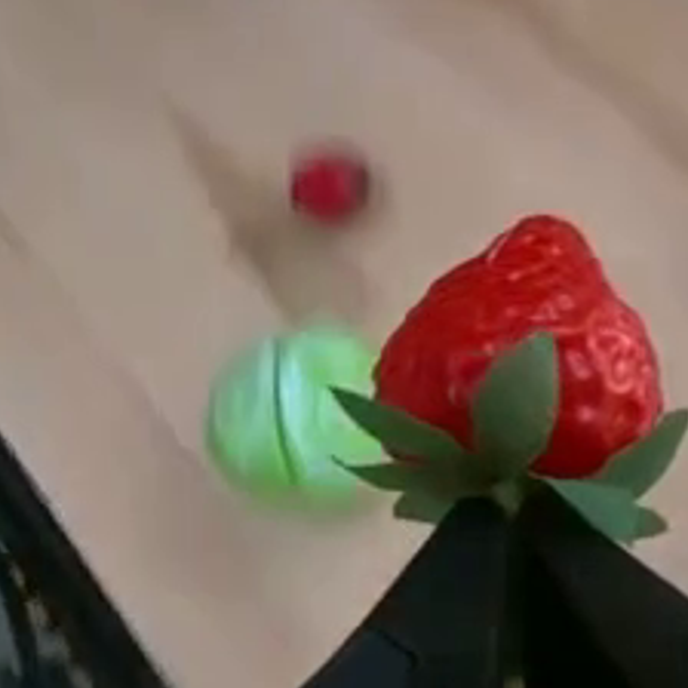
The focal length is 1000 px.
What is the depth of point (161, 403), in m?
0.32
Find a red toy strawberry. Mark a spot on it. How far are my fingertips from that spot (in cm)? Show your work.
Where the fingertips would meet: pixel (523, 538), depth ≈ 10.9 cm
Red toy strawberry: pixel (517, 403), depth ≈ 10.6 cm
Ahead = object depth - fingertip depth = 10.6 - 10.9 = -0.3 cm
Right of the fingertips ≈ -0.1 cm
Down from the fingertips ≈ -1.5 cm
Straight-line distance = √(ahead² + right² + down²) = √((-0.3)² + (-0.1)² + (-1.5)²) = 1.5 cm
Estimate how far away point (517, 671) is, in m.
0.09
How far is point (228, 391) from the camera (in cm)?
26.4
